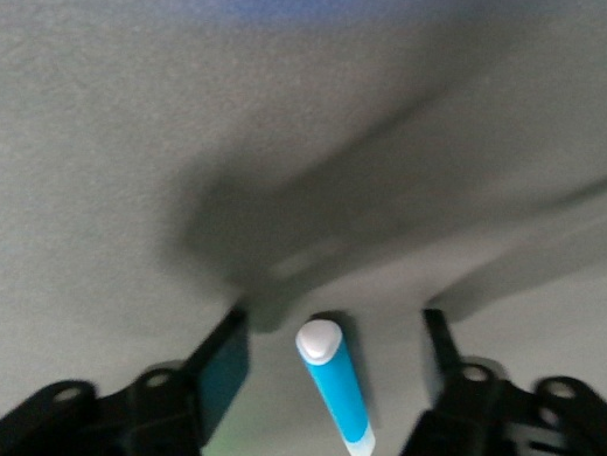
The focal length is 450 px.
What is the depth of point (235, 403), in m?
0.192
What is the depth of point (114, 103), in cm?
8.4
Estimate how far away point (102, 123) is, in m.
0.087
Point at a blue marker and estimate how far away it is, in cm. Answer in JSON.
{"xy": [321, 345], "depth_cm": 14.1}
